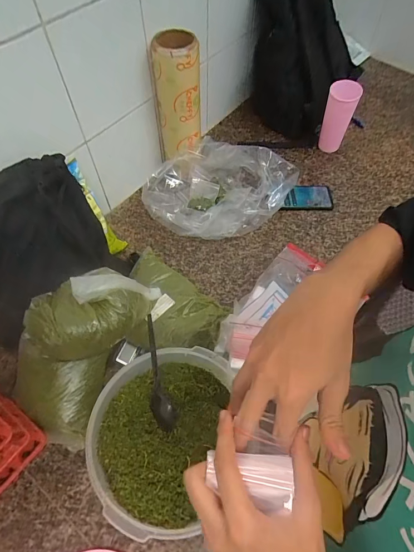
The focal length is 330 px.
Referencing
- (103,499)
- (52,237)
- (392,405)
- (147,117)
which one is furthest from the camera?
(147,117)

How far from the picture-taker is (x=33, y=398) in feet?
1.776

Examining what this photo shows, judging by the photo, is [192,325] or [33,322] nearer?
[33,322]

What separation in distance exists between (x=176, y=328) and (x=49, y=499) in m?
0.335

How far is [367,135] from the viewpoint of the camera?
1.010m

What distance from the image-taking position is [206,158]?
32.14 inches

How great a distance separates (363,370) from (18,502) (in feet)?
1.842

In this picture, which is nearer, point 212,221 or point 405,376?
point 405,376

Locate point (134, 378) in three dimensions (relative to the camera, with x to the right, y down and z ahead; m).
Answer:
(-0.104, 0.148, 0.472)

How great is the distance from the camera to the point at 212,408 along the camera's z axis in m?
0.437

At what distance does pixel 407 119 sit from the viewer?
1.055 metres

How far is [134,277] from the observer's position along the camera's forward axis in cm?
64.5

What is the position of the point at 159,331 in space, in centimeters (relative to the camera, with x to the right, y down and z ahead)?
(-8.6, 10.0, 59.3)

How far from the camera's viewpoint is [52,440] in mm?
521

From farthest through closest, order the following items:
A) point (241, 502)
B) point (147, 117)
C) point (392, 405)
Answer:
point (147, 117)
point (392, 405)
point (241, 502)

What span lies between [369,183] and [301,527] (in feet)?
2.835

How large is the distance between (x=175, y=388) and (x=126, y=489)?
12.6 centimetres

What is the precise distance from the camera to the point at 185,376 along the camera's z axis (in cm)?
46.8

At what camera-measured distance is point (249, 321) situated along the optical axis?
2.023 feet

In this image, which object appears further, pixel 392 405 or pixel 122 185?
pixel 122 185

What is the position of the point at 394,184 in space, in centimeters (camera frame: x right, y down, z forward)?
(51.1, -24.9, 89.1)

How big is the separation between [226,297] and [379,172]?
23.59 inches

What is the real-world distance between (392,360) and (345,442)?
0.386 feet
